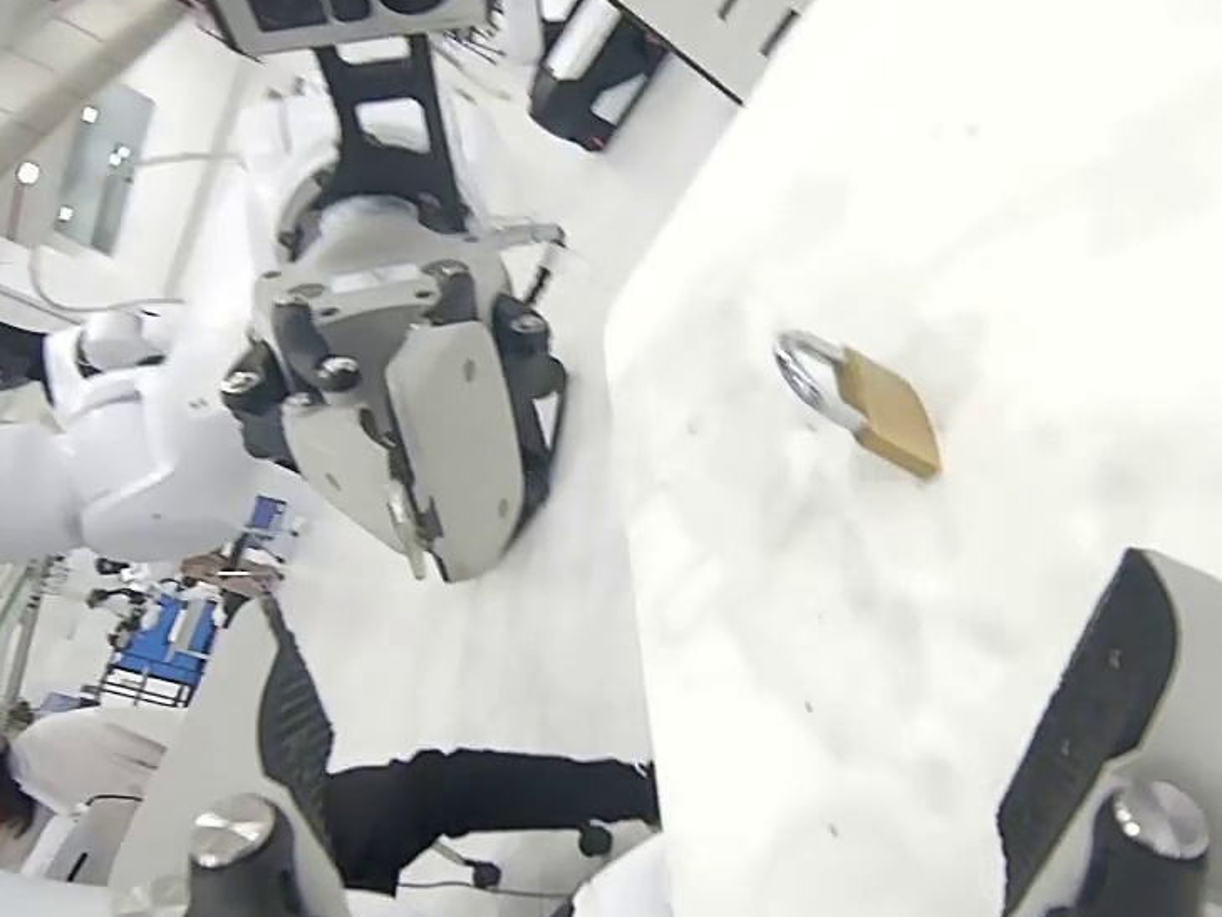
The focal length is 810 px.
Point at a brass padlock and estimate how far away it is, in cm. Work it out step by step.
Position in the image: (870, 409)
Edges: (778, 334), (941, 457)
Size in the image = sqrt((941 - 778)**2 + (457 - 334)**2) = 204 px
Real size ~ 6.7 cm
Distance from the camera = focal length * real size / size in the image = 810 * 6.7 / 204 = 26.6 cm
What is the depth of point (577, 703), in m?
1.86
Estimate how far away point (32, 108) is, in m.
4.68
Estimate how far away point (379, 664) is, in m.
3.25
